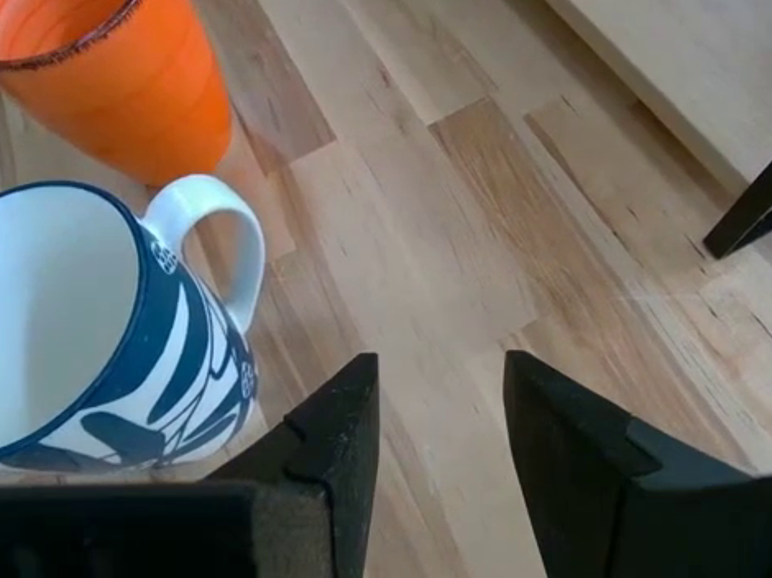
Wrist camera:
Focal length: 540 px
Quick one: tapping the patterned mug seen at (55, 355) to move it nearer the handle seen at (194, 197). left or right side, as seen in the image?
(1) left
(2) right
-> 1
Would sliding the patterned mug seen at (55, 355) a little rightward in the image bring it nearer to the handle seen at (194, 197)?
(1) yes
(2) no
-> 1
